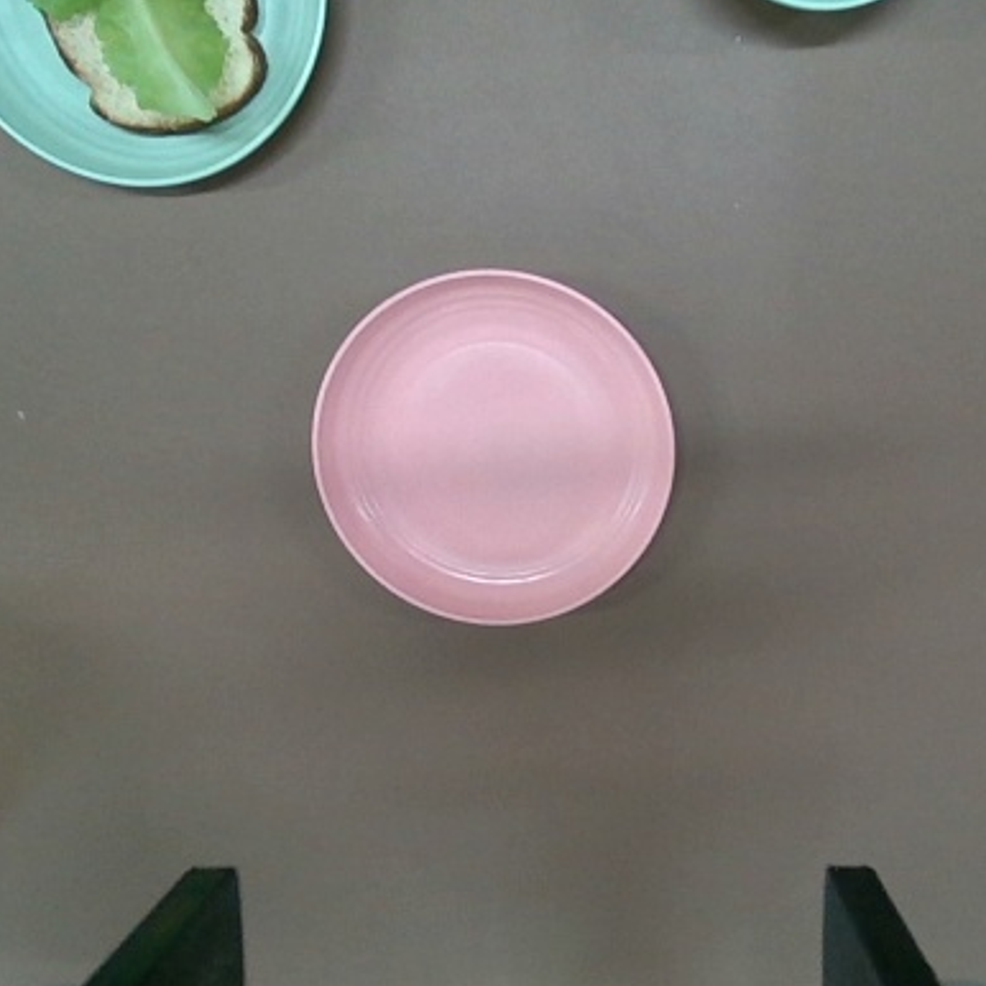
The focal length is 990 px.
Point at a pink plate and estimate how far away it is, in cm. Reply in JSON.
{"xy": [491, 425], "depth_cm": 55.7}
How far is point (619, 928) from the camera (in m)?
0.65
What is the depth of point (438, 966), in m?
0.66
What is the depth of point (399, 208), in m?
0.53
